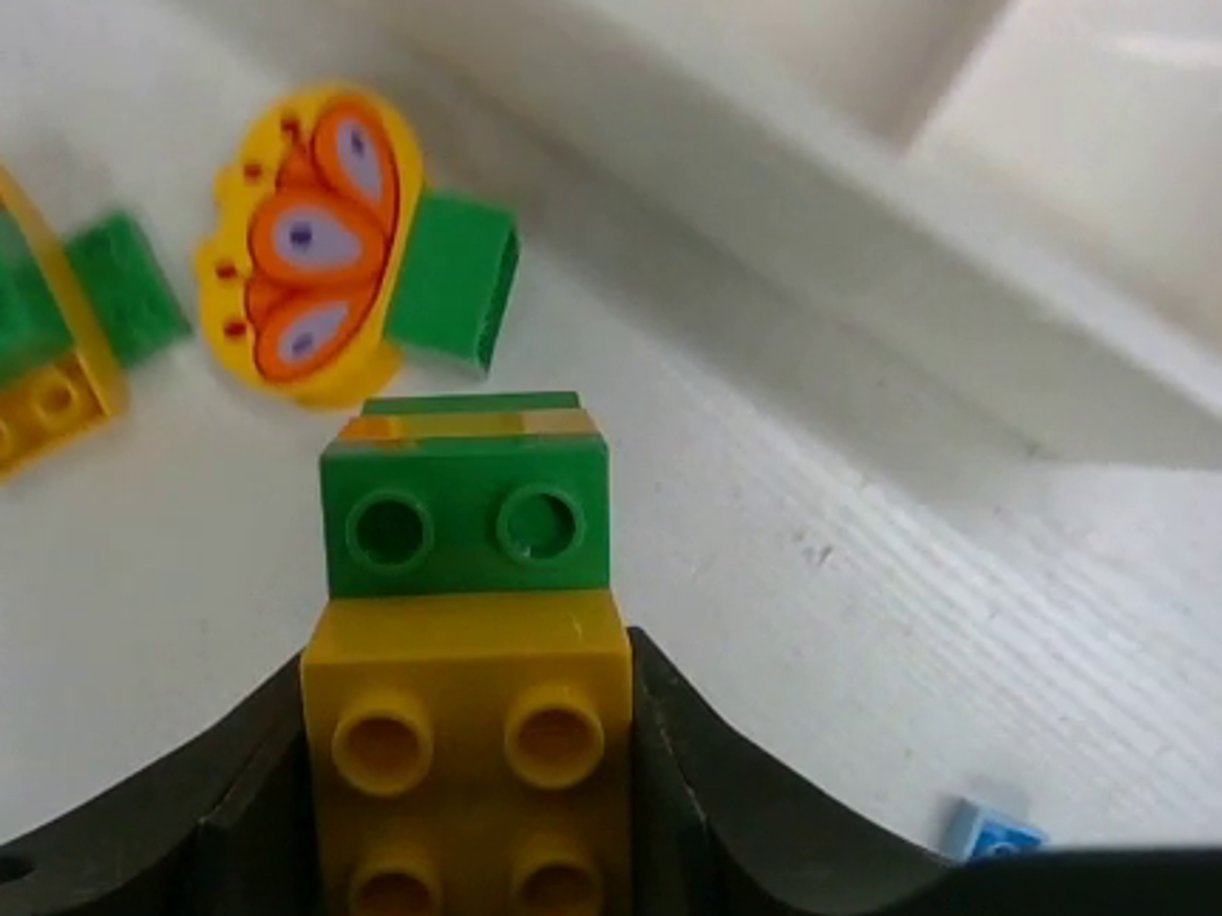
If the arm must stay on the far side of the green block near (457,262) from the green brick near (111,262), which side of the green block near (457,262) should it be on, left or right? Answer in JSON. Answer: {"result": "right"}
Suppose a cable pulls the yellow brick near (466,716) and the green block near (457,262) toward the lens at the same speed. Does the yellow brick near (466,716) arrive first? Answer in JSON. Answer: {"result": "yes"}
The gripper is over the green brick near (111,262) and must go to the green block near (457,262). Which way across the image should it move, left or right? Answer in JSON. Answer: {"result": "right"}
